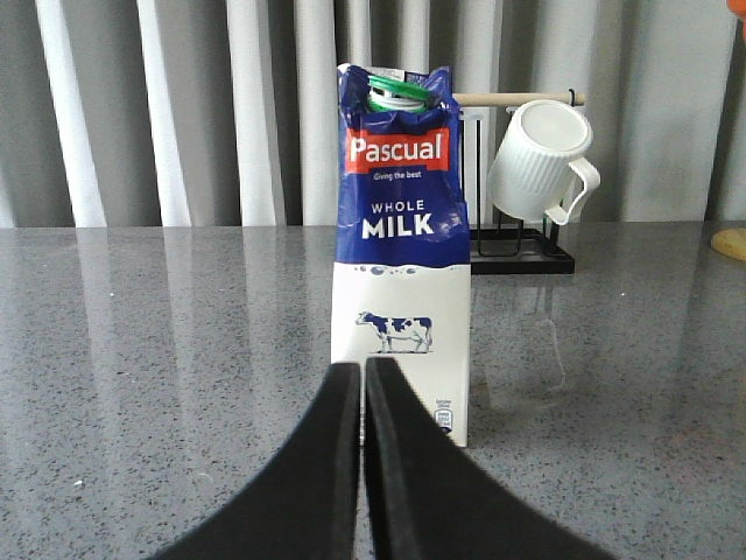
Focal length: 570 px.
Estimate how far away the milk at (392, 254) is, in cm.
28.1
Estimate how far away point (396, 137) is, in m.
0.265
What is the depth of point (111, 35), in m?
0.719
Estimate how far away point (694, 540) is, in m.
0.255
